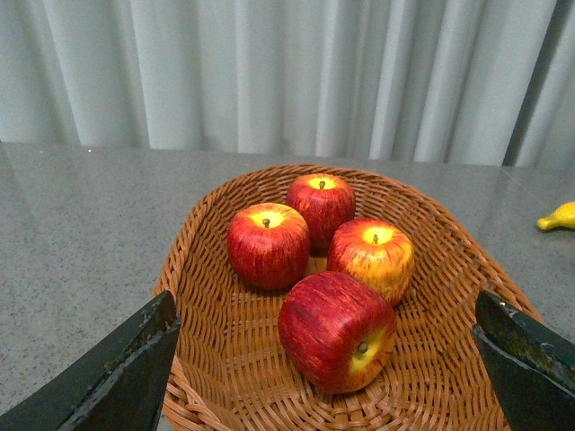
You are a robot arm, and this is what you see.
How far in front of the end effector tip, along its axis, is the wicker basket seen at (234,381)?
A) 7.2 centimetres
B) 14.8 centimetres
A
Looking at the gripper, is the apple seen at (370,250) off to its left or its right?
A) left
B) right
B
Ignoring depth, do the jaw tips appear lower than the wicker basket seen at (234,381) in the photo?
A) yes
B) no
B
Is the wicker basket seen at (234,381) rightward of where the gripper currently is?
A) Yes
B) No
B
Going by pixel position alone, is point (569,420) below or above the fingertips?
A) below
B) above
A
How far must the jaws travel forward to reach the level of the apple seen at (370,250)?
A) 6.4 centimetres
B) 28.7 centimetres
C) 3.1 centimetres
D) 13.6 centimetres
D
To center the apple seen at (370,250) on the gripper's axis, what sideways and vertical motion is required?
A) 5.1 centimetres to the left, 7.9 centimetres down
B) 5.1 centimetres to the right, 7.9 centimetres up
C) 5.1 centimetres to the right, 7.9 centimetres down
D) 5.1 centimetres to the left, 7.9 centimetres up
C
